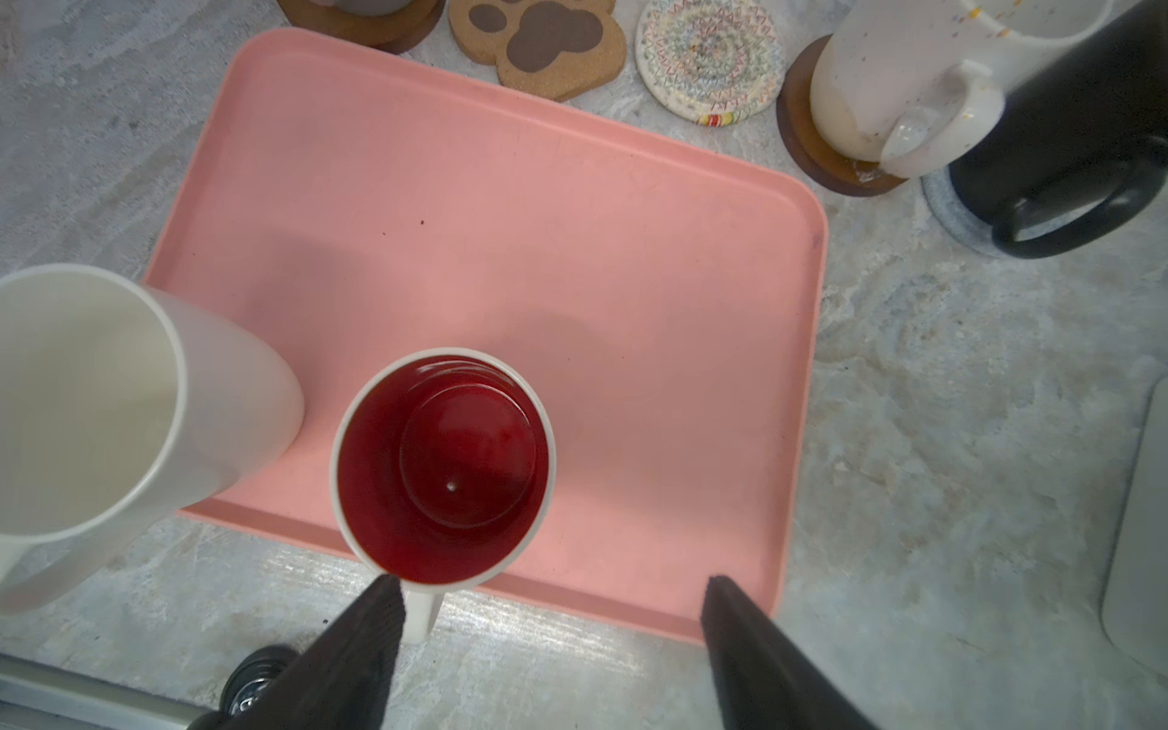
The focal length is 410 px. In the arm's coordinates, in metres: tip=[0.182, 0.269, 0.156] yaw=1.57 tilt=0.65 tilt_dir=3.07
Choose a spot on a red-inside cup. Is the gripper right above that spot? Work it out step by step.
Red-inside cup: at (442, 466)
Where the gripper would land: (539, 540)
Gap right in the image ≈ -0.051 m
Gap up in the image ≈ 0.023 m
Image right, in the arm's axes = (cos(yaw), sin(yaw)) = (cos(1.57), sin(1.57)) = (0.001, 1.000)
Image up, in the arm's axes = (-sin(yaw), cos(yaw)) = (-1.000, 0.001)
Move = gap right × image right + gap up × image up = -0.051 × (0.001, 1.000) + 0.023 × (-1.000, 0.001) = (-0.023, -0.051) m
Target = tip + move = (0.182, 0.269) + (-0.023, -0.051) = (0.159, 0.218) m
Length of the move = √((-0.023)² + (-0.051)²) = 0.056 m
Lined up (within 0.02 m)? 0.056 ≥ 0.02, so no
